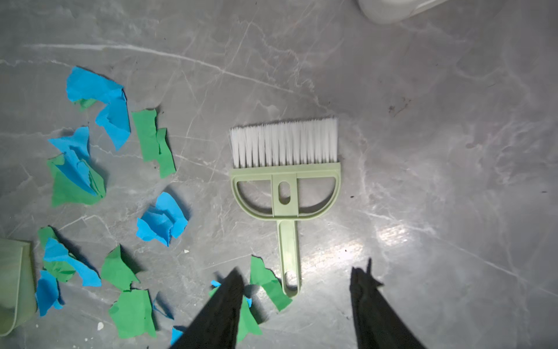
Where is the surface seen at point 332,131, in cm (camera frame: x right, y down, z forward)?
(3.7, -3.2, 18.0)

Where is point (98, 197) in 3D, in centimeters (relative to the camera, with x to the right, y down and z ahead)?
(-23.5, 3.3, 23.7)

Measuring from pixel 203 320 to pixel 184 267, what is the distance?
200 mm

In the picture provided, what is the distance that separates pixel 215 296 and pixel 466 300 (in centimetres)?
21.9

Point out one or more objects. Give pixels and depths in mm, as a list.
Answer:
- pale green brush (285, 187): 194 mm

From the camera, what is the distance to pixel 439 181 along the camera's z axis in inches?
6.63

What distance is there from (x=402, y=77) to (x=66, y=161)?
0.37 m

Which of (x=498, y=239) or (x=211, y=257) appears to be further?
(x=211, y=257)

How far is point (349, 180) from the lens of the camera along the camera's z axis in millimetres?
182

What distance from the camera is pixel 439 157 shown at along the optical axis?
16.7 centimetres

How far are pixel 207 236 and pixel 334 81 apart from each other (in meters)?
0.20

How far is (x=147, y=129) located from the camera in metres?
0.21

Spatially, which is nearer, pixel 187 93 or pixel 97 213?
pixel 187 93

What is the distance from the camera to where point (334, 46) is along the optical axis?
0.570ft

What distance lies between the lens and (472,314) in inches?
6.82

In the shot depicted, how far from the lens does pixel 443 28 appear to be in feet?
0.52

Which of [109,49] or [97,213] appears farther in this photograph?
[97,213]

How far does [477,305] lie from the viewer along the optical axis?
172 millimetres
